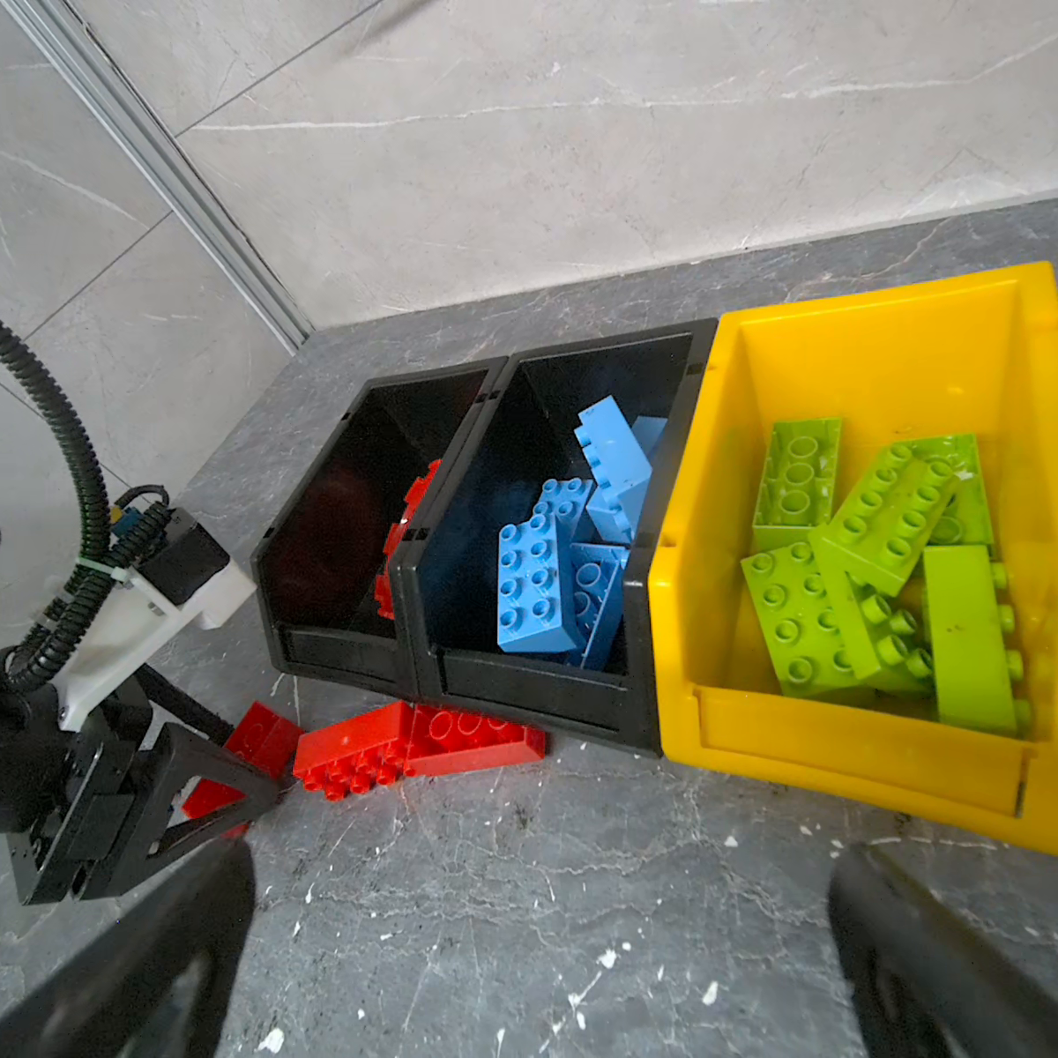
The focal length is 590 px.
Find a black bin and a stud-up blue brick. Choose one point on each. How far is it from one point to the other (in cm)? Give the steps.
Black bin: pixel (642, 368), depth ≈ 29.9 cm
Stud-up blue brick: pixel (536, 570), depth ≈ 26.9 cm
Gap across the image ≈ 10.8 cm
Depth gap = 29.9 - 26.9 = 3.0 cm
Distance = sqrt(gap across the image^2 + depth gap^2) = sqrt(10.8^2 + 3.0^2) = 11.2 cm
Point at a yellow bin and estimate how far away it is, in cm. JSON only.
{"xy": [935, 358], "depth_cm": 24.4}
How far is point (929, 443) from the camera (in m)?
0.265
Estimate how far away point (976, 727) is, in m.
0.177
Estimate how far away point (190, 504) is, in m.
0.620
